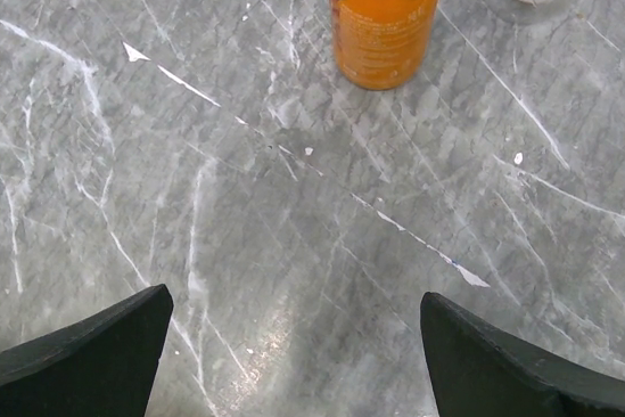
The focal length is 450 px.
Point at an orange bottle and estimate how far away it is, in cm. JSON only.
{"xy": [383, 10], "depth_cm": 24.1}
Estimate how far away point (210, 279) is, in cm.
30.6
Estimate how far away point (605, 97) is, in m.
0.300
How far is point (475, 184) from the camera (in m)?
0.299
